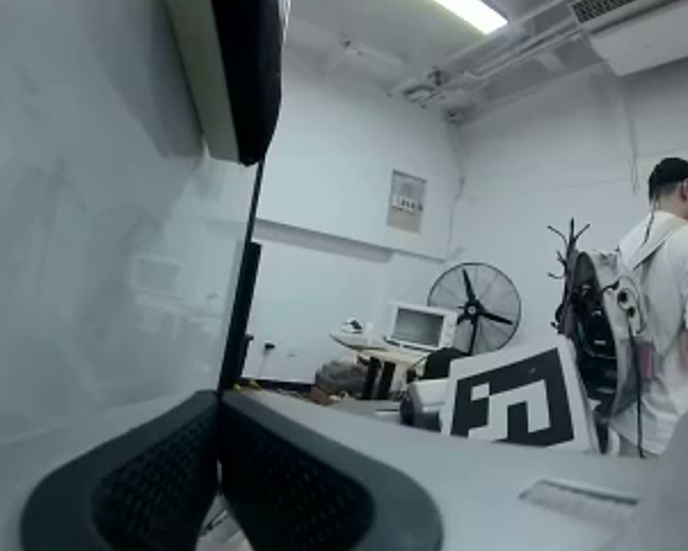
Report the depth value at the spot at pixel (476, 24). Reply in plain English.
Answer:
In this image, the depth of the spot at pixel (476, 24) is roughly 207.2 cm.
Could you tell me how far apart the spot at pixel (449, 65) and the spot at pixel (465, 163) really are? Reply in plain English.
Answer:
Measured point to point, the spot at pixel (449, 65) and the spot at pixel (465, 163) are 128.4 cm apart.
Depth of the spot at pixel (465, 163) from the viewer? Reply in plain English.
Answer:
The z-distance from the camera to the spot at pixel (465, 163) is 406.0 cm.
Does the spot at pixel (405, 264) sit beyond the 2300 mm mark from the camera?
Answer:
yes
